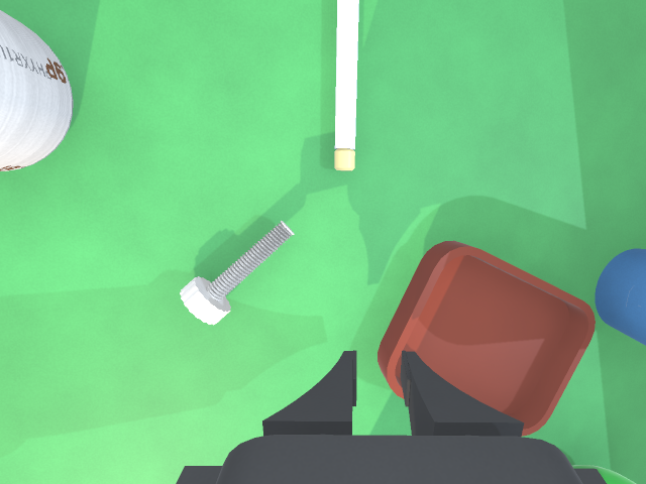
[INFO] the spot at pixel (316, 20) depth estimate: 14 cm.
[INFO] camera depth of the pen at (346, 84): 14 cm.
[INFO] camera depth of the tray at (489, 332): 17 cm.
[INFO] distance from camera to the bolt at (212, 295): 14 cm.
[INFO] the spot at pixel (386, 56) depth value: 15 cm.
[INFO] lens-to-spot at pixel (339, 260) distance: 16 cm.
[INFO] the spot at pixel (370, 380) depth estimate: 17 cm.
